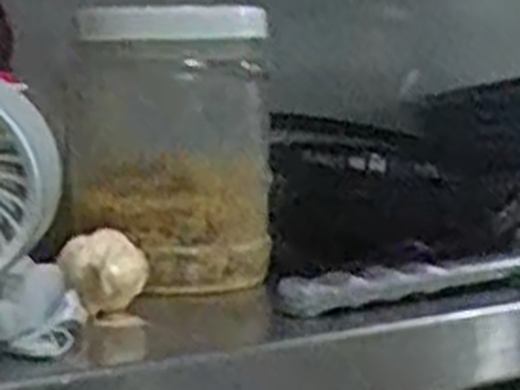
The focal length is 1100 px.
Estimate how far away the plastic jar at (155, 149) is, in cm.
63.3
